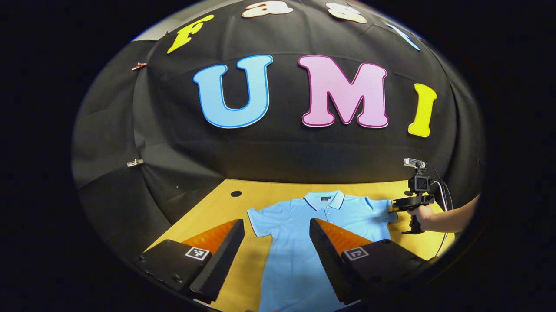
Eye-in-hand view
**Who is nearer to the camera, point (253,240) or point (195,90)?**
Point (253,240).

**Who is nearer to the camera, point (193,209) or point (333,182)?**
Point (193,209).

**Who is nearer to the camera, point (246,162) or point (327,142)?**
Point (327,142).

**please estimate depth for point (266,195)
Roughly is fine.**
About 0.58 meters.

**How far is it from point (193,209) over to point (333,182)? Roughly is fine.**
About 0.65 meters.

